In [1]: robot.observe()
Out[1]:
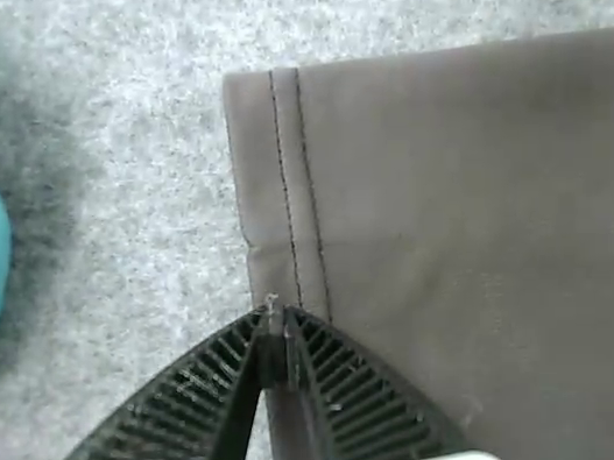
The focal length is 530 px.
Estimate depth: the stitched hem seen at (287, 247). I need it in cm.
13.0 centimeters

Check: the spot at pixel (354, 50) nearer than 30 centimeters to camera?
yes

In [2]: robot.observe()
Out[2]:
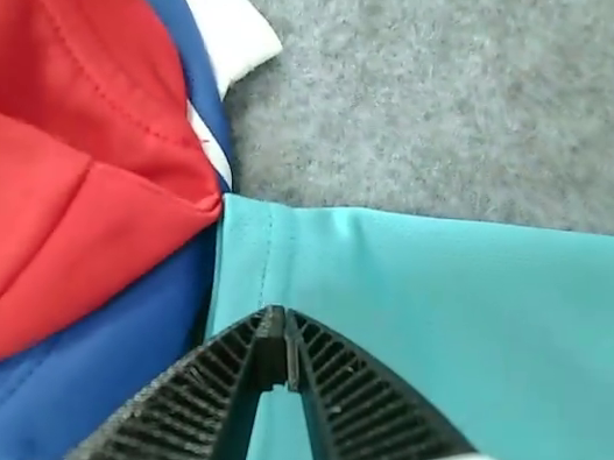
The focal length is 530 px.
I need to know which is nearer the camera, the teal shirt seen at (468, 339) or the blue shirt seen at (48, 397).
the blue shirt

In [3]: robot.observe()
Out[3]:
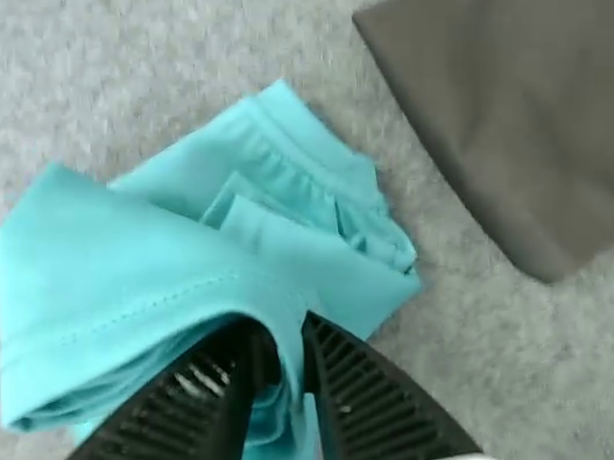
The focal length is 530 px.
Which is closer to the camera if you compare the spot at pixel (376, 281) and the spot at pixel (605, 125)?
the spot at pixel (376, 281)

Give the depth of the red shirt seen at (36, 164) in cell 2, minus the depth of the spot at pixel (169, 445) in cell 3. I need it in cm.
2.3 centimeters

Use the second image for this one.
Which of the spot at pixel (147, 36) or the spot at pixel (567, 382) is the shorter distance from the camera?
the spot at pixel (147, 36)

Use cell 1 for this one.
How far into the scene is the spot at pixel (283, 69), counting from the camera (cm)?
13.8 centimeters

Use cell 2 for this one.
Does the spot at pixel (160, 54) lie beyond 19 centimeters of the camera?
no

